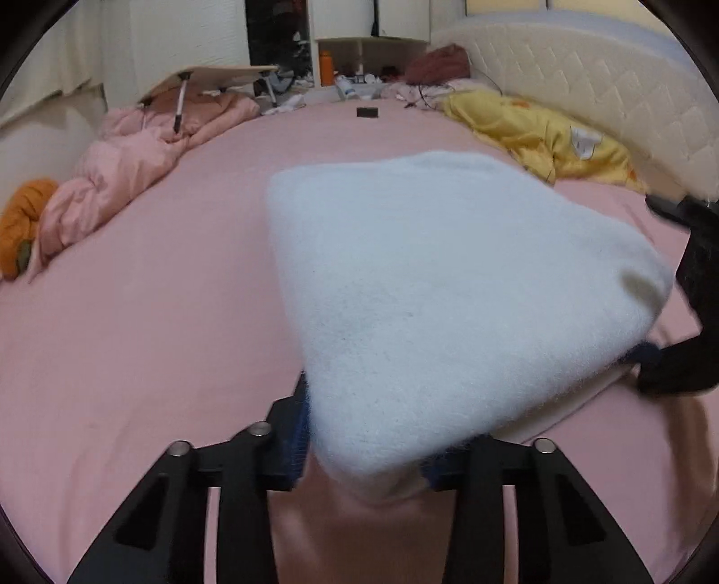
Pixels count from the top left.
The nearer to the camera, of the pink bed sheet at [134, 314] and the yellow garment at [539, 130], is the pink bed sheet.
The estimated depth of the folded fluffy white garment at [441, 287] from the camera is 10.9 centimetres.
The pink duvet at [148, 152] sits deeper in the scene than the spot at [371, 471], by 40.2 centimetres.
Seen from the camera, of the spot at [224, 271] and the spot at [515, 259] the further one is the spot at [224, 271].
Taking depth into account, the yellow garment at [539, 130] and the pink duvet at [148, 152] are 88.7 centimetres apart.
